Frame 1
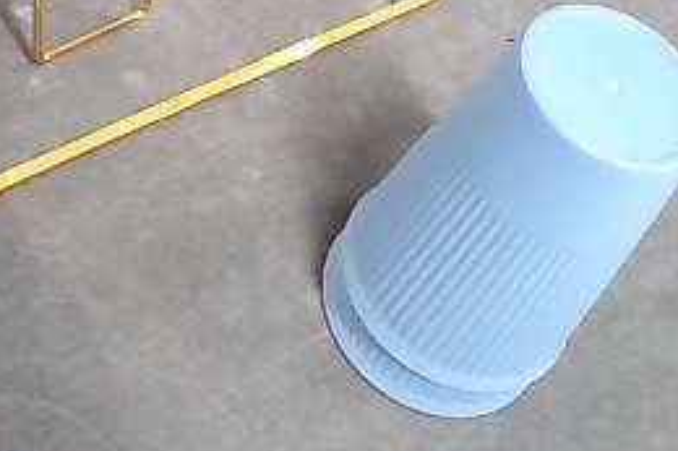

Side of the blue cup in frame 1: right.
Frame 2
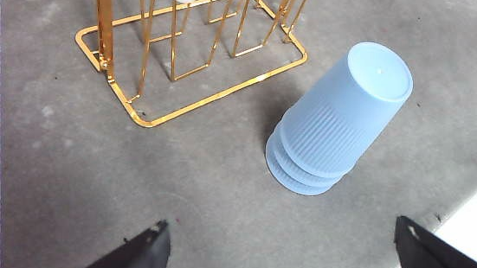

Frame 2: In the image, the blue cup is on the right.
